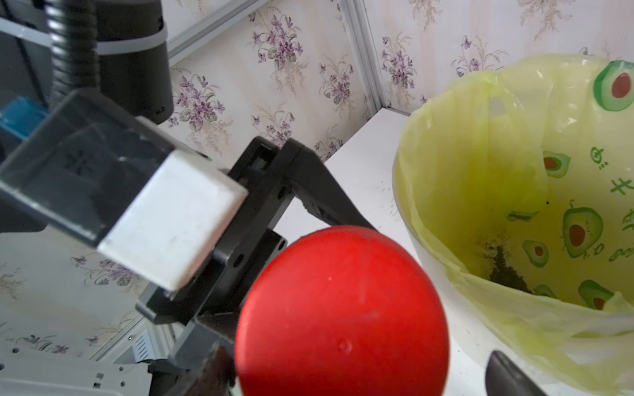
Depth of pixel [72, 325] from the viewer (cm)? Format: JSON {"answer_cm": 68.3}
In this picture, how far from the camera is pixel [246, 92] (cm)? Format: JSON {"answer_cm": 69.4}
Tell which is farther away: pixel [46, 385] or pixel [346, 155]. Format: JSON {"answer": "pixel [346, 155]"}
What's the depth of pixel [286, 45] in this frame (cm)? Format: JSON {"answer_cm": 69.8}
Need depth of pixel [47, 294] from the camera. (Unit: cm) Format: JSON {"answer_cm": 63.5}
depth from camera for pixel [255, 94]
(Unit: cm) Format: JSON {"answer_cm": 70.4}
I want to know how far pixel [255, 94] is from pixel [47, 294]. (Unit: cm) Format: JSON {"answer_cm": 55.5}
